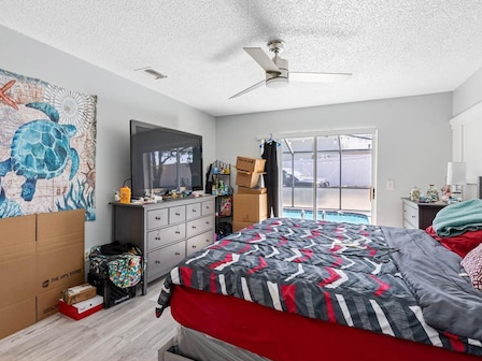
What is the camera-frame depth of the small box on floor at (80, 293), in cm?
250.4
